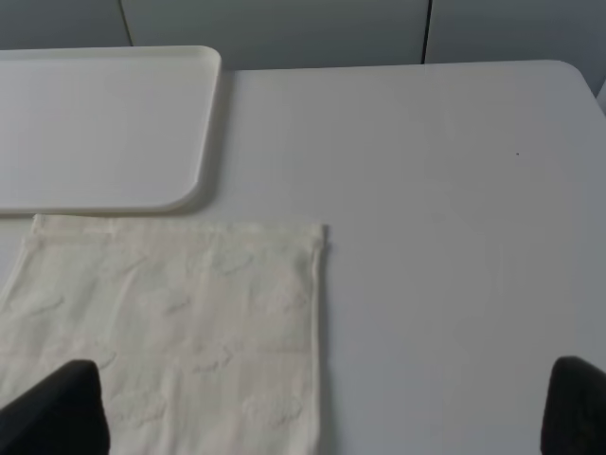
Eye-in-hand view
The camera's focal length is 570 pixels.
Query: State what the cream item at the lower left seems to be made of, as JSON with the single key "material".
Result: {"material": "fabric"}
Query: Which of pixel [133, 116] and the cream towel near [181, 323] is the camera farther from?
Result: Pixel [133, 116].
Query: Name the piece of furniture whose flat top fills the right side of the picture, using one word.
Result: Table
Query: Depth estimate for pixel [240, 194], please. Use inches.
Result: 20.4 inches.
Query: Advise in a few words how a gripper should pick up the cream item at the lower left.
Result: Pinch a corner and lift gently
